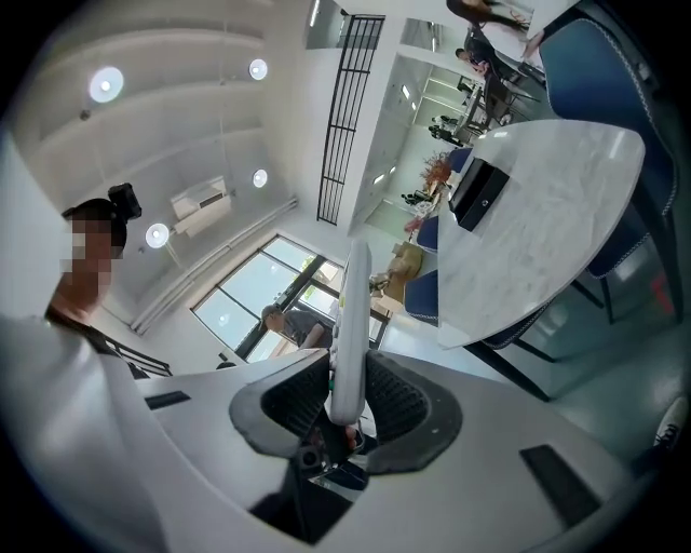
**I need to know which of pixel (252, 186) and pixel (418, 162) is farther from the camera.**
My answer is pixel (418, 162).

**What's the depth of pixel (323, 281) in this frame? Round it.**
Roughly 4.4 m from the viewpoint.

**Is pixel (329, 258) in front of pixel (285, 391), as seen from the camera?**
no

**Please identify which of pixel (326, 152) and pixel (280, 206) is nearest the camera.**
Pixel (326, 152), I think.

**distance from pixel (329, 258) to pixel (280, 206)? Round it.**
They're about 2.5 m apart.

